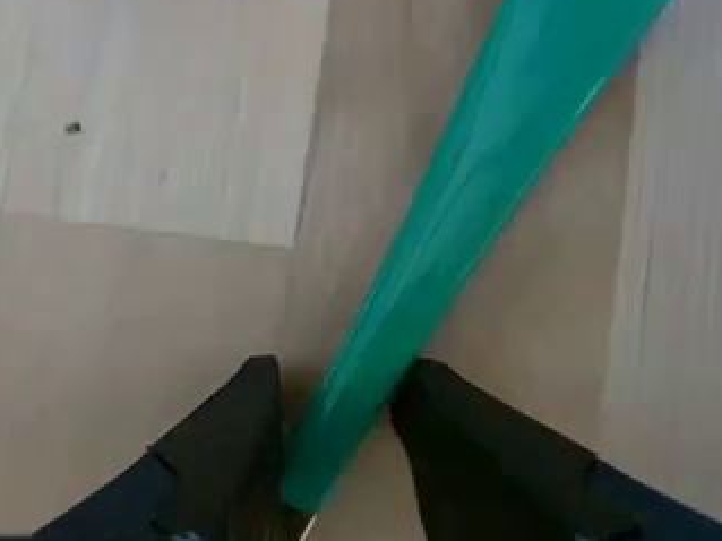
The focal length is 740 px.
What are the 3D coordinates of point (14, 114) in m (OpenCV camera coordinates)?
(-0.054, -0.024, 0.108)

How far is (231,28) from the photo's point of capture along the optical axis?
11.1 centimetres

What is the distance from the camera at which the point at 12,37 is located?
10.8cm

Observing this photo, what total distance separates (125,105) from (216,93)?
0.046 ft

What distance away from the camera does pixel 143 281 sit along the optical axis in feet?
0.359

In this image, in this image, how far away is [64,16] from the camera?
109mm

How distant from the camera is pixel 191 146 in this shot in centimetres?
11.0

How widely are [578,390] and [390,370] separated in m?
0.029

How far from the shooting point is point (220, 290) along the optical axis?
4.36 inches

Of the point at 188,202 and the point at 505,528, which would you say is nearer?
the point at 505,528

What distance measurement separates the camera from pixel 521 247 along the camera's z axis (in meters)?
0.114

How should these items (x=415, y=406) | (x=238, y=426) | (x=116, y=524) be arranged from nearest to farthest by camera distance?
1. (x=116, y=524)
2. (x=238, y=426)
3. (x=415, y=406)

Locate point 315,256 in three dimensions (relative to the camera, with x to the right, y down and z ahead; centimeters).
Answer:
(-0.7, -0.2, 11.2)

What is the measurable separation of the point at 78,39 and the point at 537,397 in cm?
8.9

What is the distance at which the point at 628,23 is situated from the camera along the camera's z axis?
111mm

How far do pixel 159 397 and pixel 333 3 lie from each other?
0.066 meters

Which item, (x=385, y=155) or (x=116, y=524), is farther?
(x=385, y=155)
